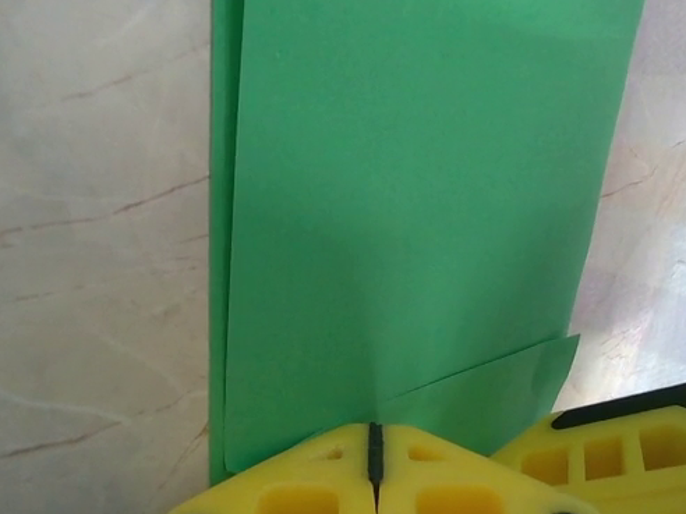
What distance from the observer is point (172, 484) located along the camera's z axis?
0.071 metres

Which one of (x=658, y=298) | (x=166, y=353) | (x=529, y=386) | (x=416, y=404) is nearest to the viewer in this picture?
(x=166, y=353)

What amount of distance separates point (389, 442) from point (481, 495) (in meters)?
0.016

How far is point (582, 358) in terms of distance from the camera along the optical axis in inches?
5.94

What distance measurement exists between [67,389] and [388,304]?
0.151ft

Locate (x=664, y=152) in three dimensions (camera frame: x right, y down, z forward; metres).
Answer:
(0.091, -0.030, 0.150)

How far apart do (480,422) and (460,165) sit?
0.194 feet

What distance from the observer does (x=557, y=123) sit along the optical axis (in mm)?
103

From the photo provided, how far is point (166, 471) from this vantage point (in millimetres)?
69

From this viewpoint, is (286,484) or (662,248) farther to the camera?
(662,248)

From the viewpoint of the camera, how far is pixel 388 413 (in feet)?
0.312

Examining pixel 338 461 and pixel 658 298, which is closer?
pixel 338 461

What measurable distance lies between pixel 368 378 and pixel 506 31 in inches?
2.37

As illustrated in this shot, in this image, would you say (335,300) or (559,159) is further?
(559,159)

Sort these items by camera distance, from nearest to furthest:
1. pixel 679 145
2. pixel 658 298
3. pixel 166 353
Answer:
pixel 166 353 < pixel 679 145 < pixel 658 298

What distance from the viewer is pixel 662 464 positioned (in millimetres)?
103

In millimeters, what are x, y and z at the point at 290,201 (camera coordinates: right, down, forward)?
(-6, -7, 69)

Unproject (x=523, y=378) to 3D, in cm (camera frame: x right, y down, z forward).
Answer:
(4.2, 2.8, 12.4)

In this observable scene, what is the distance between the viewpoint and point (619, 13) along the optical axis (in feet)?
0.350

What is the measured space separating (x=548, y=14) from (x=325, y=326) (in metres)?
0.065

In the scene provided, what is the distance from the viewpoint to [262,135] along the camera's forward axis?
6.4cm

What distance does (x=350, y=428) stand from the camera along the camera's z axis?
0.087 metres

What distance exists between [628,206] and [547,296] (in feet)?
0.145
